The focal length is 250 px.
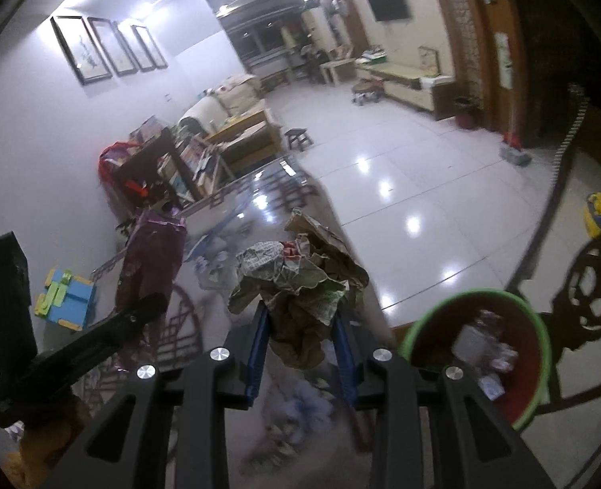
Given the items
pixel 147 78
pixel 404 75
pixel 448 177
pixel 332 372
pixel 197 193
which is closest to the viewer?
pixel 332 372

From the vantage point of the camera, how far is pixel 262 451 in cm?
20.3

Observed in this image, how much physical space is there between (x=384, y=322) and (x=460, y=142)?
2041 millimetres

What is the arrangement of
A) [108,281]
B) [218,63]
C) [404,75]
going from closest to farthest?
[108,281] < [404,75] < [218,63]

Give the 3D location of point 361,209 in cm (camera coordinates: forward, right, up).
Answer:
(149.8, 38.4, 21.9)

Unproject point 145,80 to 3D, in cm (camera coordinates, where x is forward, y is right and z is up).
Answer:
(158.0, -146.5, 156.4)

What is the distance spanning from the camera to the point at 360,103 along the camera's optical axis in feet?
9.100

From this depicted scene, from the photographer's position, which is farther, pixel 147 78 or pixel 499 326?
pixel 147 78

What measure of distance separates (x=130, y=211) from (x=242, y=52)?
5.563m

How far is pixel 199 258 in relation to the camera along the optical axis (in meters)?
0.473

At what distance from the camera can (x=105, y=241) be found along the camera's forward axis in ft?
2.861

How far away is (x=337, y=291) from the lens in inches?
4.46

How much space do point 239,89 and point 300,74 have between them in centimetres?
304.7

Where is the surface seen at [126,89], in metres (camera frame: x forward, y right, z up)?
(1.272, -1.363, 1.230)

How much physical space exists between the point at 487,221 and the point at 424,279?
558 mm

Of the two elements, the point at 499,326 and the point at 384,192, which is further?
the point at 384,192

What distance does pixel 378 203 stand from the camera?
4.848 feet

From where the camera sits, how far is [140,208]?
1.064 m

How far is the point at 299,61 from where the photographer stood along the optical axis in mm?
4679

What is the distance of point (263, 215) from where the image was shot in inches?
19.02

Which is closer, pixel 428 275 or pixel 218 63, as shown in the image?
pixel 428 275

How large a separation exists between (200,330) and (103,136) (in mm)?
1408

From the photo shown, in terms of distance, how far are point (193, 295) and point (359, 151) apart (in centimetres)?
193.3
